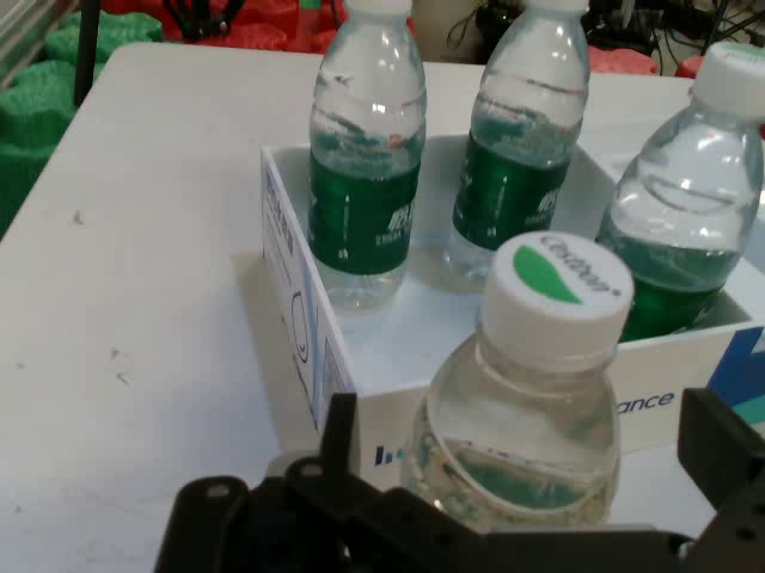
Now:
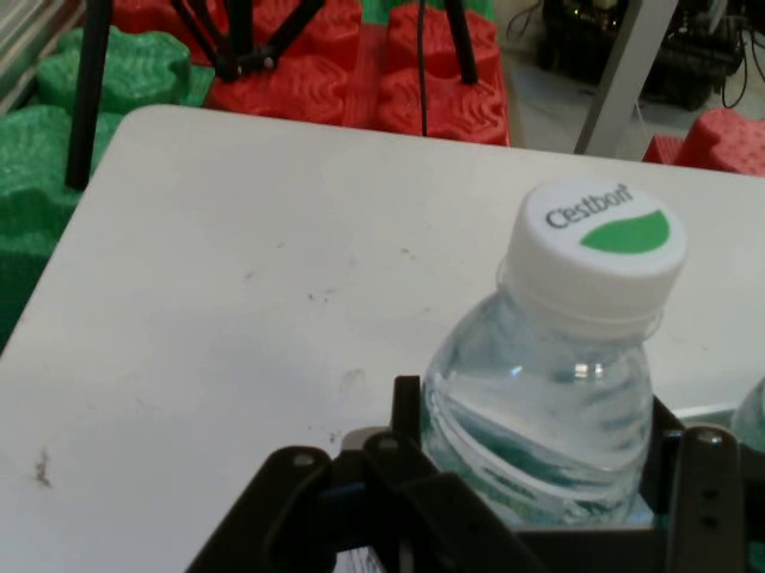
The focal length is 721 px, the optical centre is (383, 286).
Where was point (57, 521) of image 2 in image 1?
[91, 240]
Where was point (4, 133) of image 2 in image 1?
[24, 77]
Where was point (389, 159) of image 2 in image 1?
[310, 68]
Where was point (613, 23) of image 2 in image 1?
hidden
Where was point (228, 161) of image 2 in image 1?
[192, 72]
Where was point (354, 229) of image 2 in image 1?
[283, 106]
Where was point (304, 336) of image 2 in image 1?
[247, 159]
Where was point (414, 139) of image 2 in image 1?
hidden
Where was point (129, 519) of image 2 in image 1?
[136, 240]
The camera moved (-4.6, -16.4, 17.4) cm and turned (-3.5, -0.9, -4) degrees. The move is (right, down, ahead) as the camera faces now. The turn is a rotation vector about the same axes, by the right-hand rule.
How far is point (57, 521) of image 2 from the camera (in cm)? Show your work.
Match in image 1: (91, 240)
Lens distortion: small
Without the rotation = (91, 240) rotated by (3.5, 0.9, 4) degrees = (108, 176)
Disparity in y = 176 − 521 = -345 px
Pixels from centre = 176 − 286 = -110 px
Depth = (focal length × move down − pixels from centre × move ahead) / disparity = (721 × (-16.4) − (-110) × 17.4) / (-345) = (-11824.4 − (-1914)) / (-345) = -9910.4 / (-345) = 28.7 cm
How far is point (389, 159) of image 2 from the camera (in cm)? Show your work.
Match in image 1: (310, 68)
Lens distortion: small
Without the rotation = (310, 68) rotated by (3.5, 0.9, 4) degrees = (337, 15)
Disparity in y = 15 − 159 = -144 px
Pixels from centre = 15 − 286 = -271 px
Depth = (focal length × move down − pixels from centre × move ahead) / disparity = (721 × (-16.4) − (-271) × 17.4) / (-144) = (-11824.4 − (-4715.4)) / (-144) = -7109 / (-144) = 49.4 cm
